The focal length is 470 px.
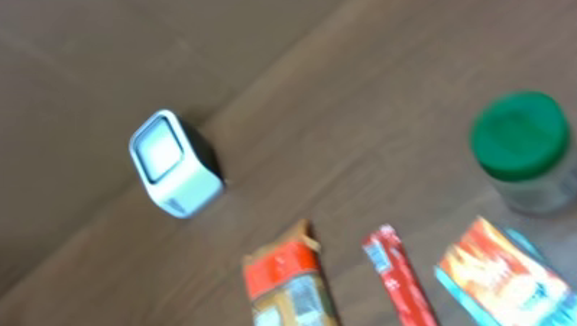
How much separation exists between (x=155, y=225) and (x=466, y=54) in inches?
19.27

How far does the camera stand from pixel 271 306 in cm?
45.9

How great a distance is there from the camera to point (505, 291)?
320mm

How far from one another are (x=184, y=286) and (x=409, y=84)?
37.6cm

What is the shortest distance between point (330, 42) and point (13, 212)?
0.609 metres

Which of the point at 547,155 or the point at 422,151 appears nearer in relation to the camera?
the point at 547,155

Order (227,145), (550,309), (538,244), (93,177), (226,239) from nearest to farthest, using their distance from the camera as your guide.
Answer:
(550,309) < (538,244) < (226,239) < (227,145) < (93,177)

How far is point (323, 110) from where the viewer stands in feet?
1.960

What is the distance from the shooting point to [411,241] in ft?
1.434

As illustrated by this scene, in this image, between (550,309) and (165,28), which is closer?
(550,309)

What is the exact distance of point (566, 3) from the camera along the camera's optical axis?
456 mm

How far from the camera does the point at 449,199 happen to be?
0.434 m

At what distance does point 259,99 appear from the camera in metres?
0.694

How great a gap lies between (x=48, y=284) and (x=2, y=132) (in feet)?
0.974

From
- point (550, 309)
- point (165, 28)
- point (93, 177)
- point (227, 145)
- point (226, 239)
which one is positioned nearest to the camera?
point (550, 309)

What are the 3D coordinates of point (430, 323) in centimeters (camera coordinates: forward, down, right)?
(37.8, 13.3, 11.8)

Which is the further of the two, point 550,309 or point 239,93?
point 239,93

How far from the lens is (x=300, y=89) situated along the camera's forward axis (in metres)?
0.647

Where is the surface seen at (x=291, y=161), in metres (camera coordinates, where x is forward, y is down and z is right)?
(0.590, -0.001, 0.004)

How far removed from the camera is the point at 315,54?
0.660 meters

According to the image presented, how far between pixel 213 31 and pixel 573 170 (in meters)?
0.484

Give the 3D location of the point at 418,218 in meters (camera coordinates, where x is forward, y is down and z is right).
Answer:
(0.444, 0.053, 0.124)

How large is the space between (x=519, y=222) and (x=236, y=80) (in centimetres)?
46.7
